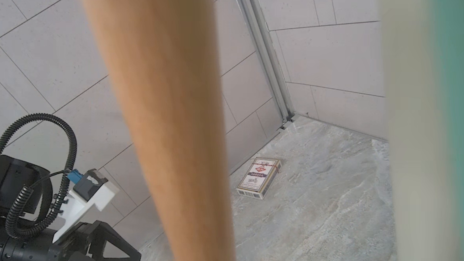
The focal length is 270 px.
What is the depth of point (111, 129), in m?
0.565
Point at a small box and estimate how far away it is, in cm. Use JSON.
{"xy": [253, 187], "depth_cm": 56.3}
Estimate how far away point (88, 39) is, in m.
0.499
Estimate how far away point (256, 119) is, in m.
0.693
